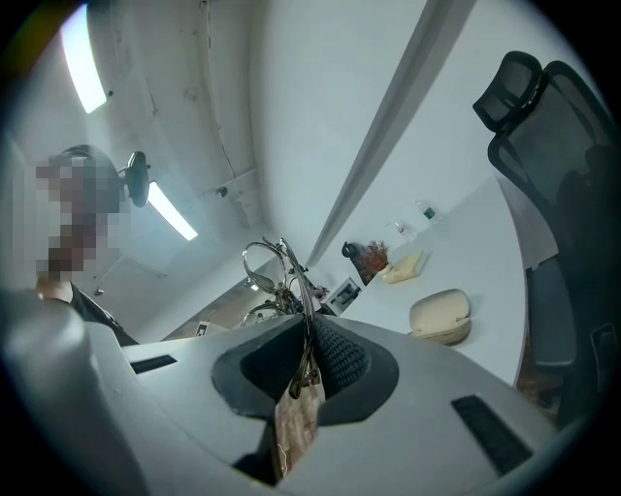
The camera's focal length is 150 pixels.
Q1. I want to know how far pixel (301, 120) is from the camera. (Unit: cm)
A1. 104.9

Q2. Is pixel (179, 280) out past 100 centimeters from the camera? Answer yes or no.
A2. yes

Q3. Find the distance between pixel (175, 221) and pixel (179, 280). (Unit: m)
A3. 1.927

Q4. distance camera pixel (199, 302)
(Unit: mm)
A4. 2567

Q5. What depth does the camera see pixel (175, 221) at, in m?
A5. 1.542

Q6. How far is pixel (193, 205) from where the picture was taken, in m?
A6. 1.995

